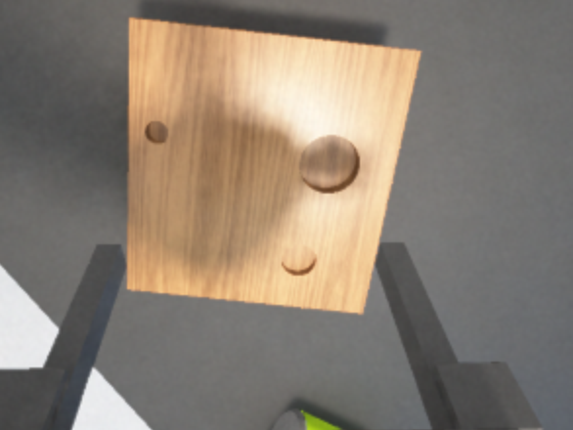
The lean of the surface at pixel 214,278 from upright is 90°.
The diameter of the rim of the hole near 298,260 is 2 centimetres.
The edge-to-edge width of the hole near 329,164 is 4 centimetres.
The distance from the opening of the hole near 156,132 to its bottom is 1 centimetre.
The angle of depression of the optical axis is 69°.
